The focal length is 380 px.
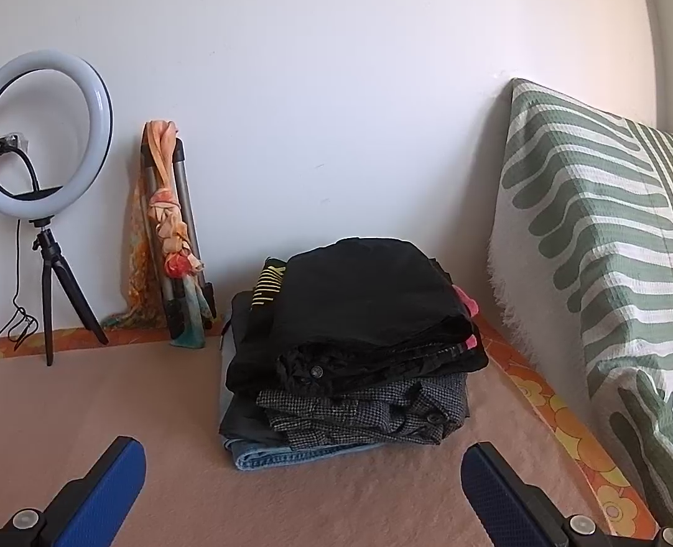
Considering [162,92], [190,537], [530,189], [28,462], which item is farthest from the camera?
[530,189]

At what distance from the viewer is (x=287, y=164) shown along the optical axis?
562mm

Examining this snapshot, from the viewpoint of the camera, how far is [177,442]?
343 millimetres

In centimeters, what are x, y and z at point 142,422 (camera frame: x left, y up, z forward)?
(21.5, -16.2, 36.4)

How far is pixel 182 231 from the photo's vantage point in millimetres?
469

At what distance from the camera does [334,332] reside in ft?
0.95

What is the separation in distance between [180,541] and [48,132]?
600 mm

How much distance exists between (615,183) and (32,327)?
3.469 feet

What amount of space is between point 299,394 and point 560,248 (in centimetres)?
45.1

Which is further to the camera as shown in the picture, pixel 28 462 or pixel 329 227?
pixel 329 227

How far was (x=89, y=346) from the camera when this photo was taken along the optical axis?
0.52 m

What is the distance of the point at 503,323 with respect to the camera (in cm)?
57.8

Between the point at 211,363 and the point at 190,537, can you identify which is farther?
the point at 211,363

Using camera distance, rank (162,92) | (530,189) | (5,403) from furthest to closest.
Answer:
(530,189) → (162,92) → (5,403)

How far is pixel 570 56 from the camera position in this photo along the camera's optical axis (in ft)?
1.85

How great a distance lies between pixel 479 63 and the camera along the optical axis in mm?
551

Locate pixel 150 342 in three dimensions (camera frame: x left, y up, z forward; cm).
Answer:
(28.0, -9.9, 52.3)

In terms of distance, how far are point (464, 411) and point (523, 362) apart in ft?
0.75

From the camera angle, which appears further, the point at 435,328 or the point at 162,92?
the point at 162,92

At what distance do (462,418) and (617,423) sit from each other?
0.26 m

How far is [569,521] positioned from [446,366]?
0.27m

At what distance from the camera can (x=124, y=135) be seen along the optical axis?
1.616 feet

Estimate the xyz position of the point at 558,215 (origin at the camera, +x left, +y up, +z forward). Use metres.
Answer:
(-0.335, 0.098, 0.508)
